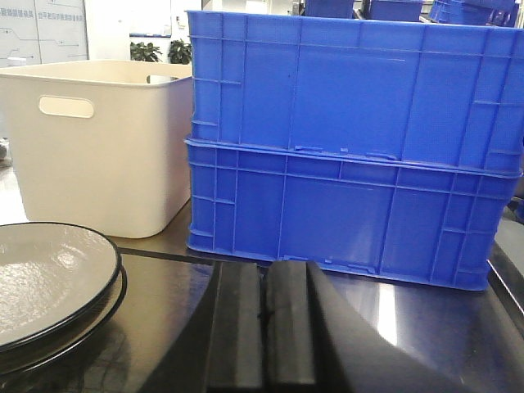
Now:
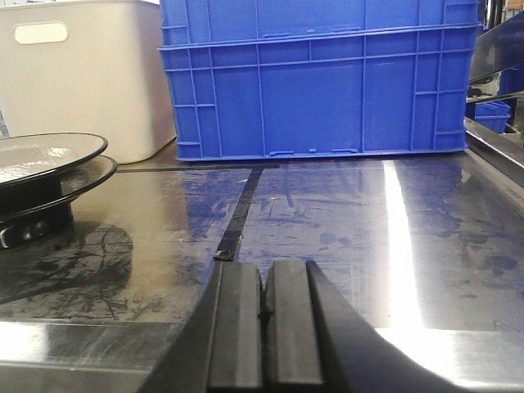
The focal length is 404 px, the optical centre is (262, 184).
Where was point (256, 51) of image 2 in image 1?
[285, 161]
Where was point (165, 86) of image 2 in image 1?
[186, 157]
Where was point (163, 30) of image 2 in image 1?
[193, 123]
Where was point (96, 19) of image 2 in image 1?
[126, 102]
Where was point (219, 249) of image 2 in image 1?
out of view
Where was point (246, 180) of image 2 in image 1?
hidden
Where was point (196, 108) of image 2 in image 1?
[215, 203]
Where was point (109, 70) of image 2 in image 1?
[132, 151]
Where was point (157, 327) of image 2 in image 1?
out of view
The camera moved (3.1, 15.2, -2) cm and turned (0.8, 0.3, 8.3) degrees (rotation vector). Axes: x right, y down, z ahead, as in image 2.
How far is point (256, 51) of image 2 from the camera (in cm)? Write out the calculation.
Match in image 1: (285, 161)
Lens distortion: small
With the camera's turn undone = (285, 161) rotated by (-0.8, -0.3, -8.3) degrees = (280, 164)
Parallax in y = 164 - 51 = 113 px
Pixels from centre = 164 - 184 = -20 px
Depth = (focal length * move down - pixels from centre * move ahead) / parallax = (404 * 15.2 - (-20) * (-2)) / 113 = (6140.8 - 40) / 113 = 6100.8 / 113 = 54.0 cm
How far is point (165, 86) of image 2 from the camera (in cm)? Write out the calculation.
Match in image 1: (186, 157)
Lens distortion: small
With the camera's turn undone = (186, 157) rotated by (-0.8, -0.3, -8.3) degrees = (181, 174)
Parallax in y = 174 - 86 = 88 px
Pixels from centre = 174 - 184 = -10 px
Depth = (focal length * move down - pixels from centre * move ahead) / parallax = (404 * 15.2 - (-10) * (-2)) / 88 = (6140.8 - 20) / 88 = 6120.8 / 88 = 69.6 cm
